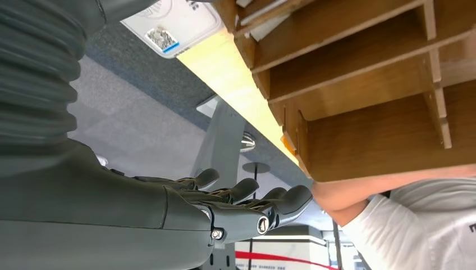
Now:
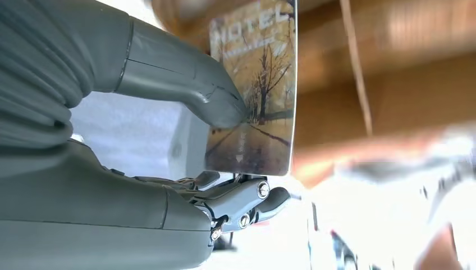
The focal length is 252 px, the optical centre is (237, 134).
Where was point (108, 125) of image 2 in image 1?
[132, 149]
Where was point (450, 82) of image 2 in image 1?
out of view
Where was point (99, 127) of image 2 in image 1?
[123, 151]
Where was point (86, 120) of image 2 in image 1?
[112, 143]
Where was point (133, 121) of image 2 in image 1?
[157, 146]
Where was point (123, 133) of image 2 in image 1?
[146, 157]
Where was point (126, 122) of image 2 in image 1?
[149, 147]
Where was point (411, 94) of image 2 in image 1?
out of view
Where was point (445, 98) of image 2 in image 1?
out of view
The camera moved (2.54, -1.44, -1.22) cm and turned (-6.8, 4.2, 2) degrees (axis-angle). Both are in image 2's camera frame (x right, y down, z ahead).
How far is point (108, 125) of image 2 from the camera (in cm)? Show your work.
In image 1: (132, 149)
Lens distortion: small
Corrected for the turn = (132, 149) rotated by (6.8, -4.2, -2) degrees = (110, 123)
Shift in x = 110 - 108 = 2 px, too small to triangulate
Depth ~ 210.2 cm
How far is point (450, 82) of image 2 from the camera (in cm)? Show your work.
In image 1: out of view, so can't triangulate
Depth ~ 16.9 cm
